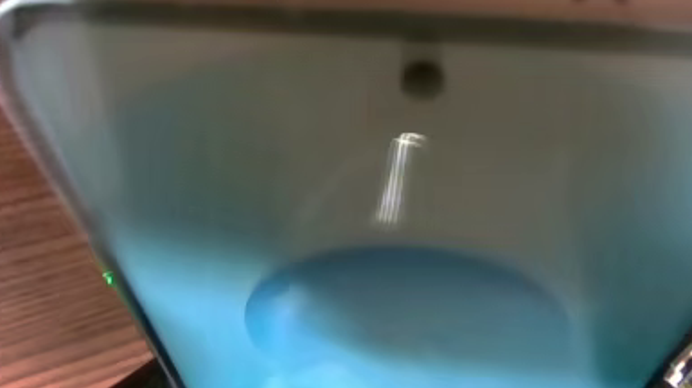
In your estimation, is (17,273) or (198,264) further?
(17,273)

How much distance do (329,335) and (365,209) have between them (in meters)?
0.019

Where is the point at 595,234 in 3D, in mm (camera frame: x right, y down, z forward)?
(27, 4, 61)

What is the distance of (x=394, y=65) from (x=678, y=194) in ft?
0.108

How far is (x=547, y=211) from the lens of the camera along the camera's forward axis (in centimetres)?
6.0

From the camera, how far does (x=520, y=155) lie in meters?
0.057

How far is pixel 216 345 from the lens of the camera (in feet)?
0.245

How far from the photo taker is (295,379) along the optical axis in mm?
77

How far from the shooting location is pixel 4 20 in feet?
0.248

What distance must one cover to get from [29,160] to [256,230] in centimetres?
4.5

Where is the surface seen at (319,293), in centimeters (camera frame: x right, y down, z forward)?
(-0.3, 1.2, 6.9)

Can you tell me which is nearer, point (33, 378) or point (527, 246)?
point (527, 246)

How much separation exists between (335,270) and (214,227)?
0.014 m

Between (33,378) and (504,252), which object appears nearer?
(504,252)

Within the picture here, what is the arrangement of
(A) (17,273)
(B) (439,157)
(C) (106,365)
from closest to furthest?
(B) (439,157), (A) (17,273), (C) (106,365)

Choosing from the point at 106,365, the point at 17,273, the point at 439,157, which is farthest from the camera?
the point at 106,365

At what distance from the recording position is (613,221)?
6.0 centimetres

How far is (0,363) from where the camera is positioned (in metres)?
0.114

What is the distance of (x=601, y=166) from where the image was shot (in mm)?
57

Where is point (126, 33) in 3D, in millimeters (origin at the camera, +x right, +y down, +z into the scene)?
(-20, -15, 55)

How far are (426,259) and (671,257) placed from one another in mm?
28

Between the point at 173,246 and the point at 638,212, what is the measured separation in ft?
0.167

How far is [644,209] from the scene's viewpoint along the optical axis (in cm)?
5.9
